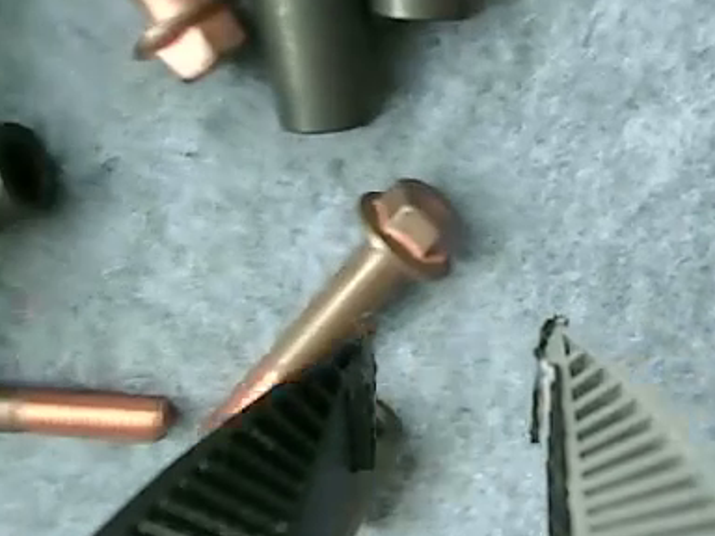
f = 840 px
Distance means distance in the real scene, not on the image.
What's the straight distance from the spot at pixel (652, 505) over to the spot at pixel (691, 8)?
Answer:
84 mm
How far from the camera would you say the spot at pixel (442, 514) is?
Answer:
185 mm
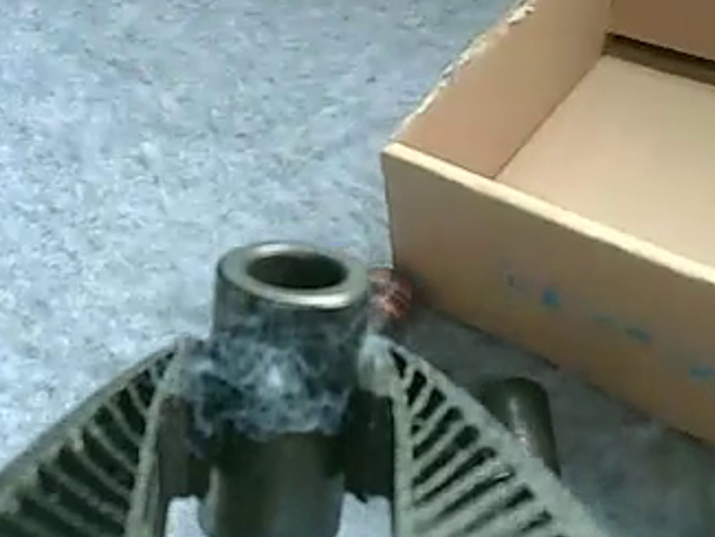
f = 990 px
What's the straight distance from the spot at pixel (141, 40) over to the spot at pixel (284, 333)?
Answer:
288 mm
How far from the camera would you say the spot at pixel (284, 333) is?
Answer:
106 mm
